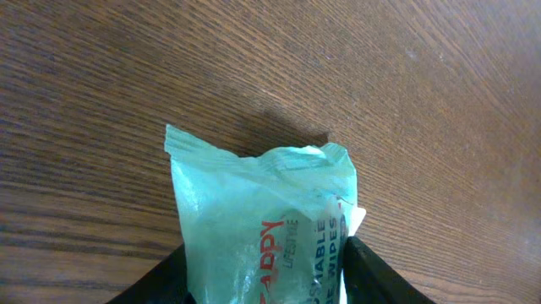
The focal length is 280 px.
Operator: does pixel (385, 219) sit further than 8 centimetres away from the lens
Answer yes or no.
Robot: yes
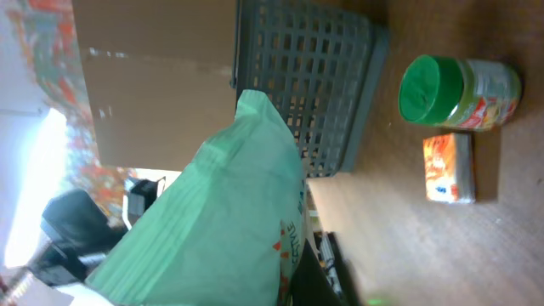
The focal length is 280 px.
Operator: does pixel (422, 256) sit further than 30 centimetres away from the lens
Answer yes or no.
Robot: yes
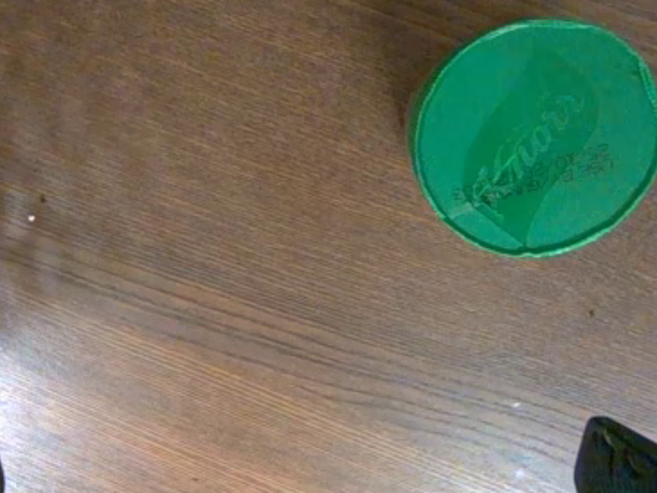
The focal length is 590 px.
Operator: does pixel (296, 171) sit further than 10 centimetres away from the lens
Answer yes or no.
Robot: yes
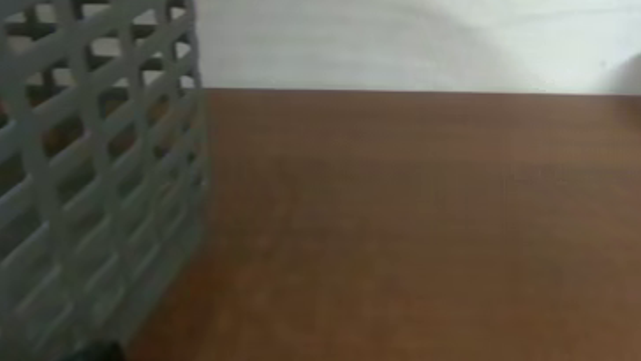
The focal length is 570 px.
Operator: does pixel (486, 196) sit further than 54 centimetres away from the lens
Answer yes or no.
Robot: no
